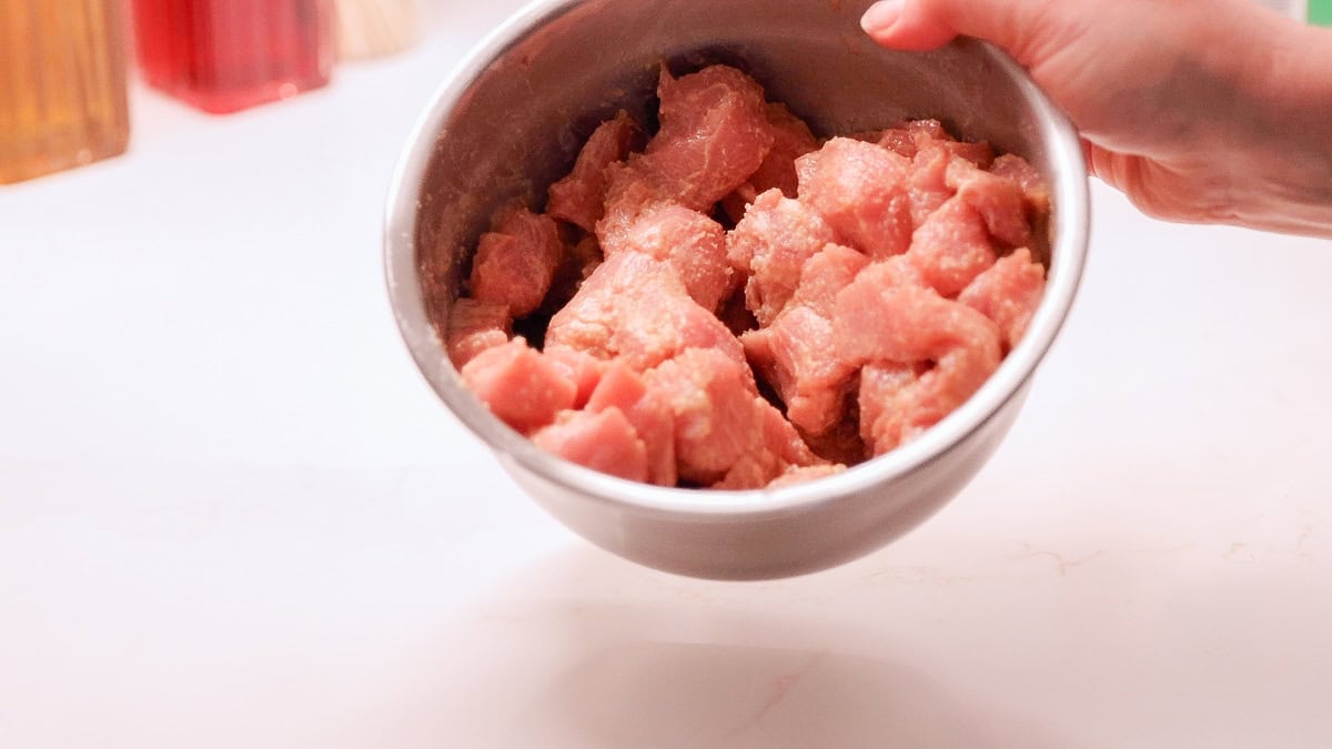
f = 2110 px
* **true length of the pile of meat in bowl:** 7 inches
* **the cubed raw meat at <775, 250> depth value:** 26 inches
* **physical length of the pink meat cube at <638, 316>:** 2 inches
